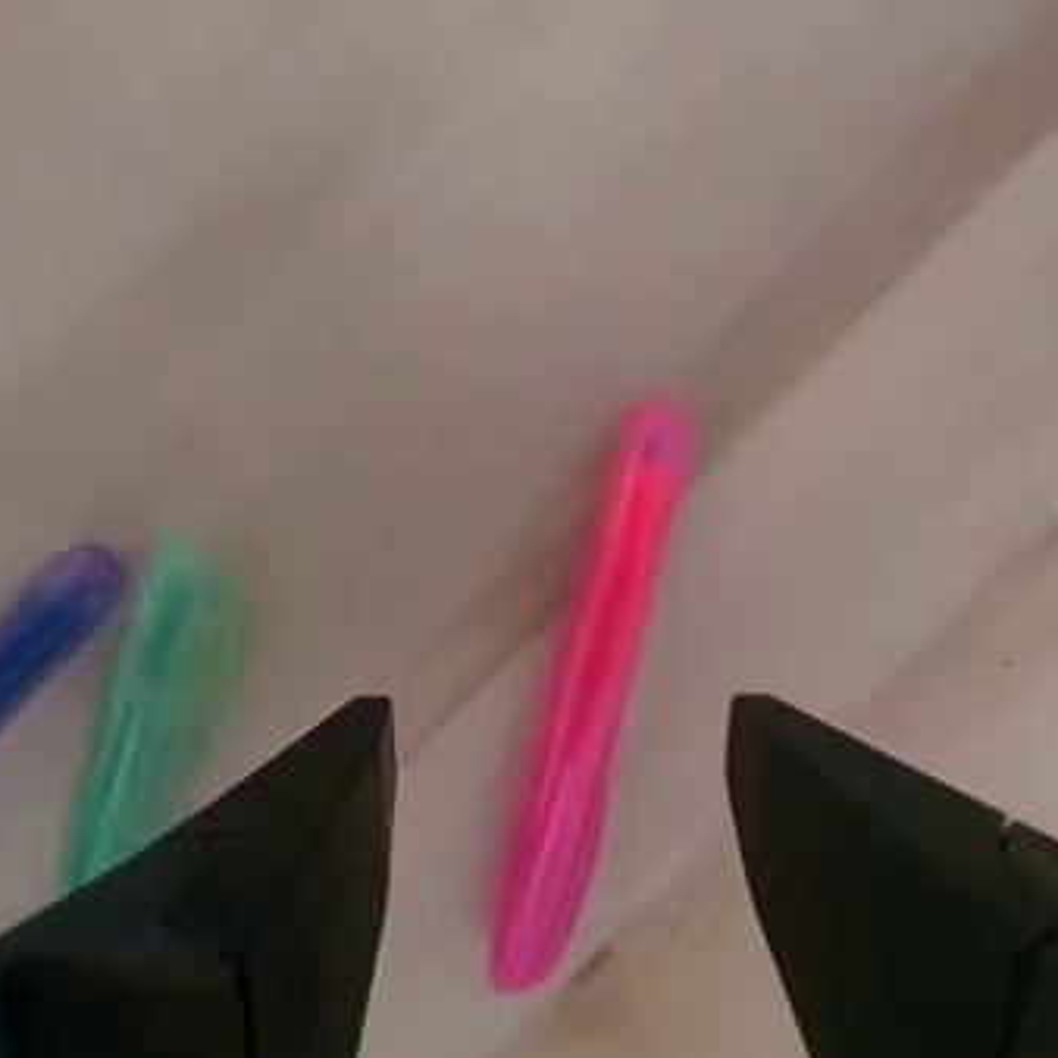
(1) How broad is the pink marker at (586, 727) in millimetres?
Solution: Just about 12 mm.
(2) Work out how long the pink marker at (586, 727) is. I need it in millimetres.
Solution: It's about 92 mm long.
